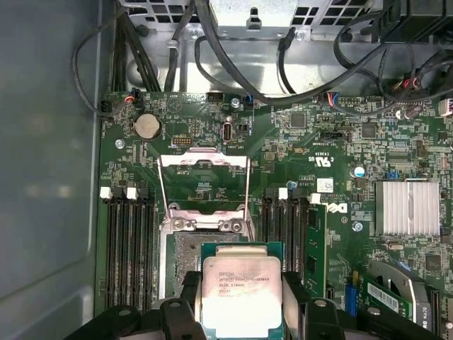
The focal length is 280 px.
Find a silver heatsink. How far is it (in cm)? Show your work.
Pixel: (406, 205)
Opposite edges: (407, 181), (407, 234)
Apparent span = 234 - 181 = 53 px
Actual span: about 4.1 cm
Distance from the camera = focal length * actual span / apparent span = 280 * 4.1 / 53 = 21.7 cm
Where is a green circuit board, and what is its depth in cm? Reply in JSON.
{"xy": [304, 148], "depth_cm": 22.9}
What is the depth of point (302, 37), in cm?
24.6
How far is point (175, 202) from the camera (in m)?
0.23
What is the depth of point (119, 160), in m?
0.23
